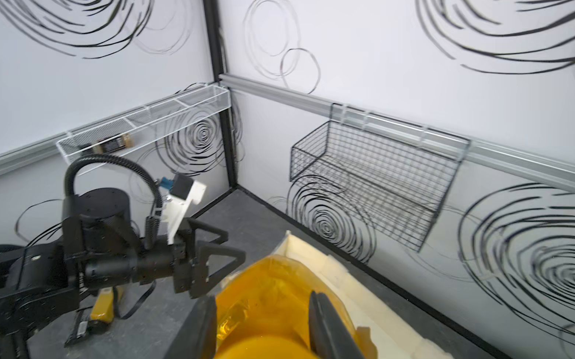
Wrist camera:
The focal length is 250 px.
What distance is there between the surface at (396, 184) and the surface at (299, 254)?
Roughly 0.312 m.
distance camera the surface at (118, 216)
About 0.274 m.
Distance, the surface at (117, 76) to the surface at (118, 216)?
Approximately 0.461 m.
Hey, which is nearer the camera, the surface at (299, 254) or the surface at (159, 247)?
It looks like the surface at (159, 247) is nearer.
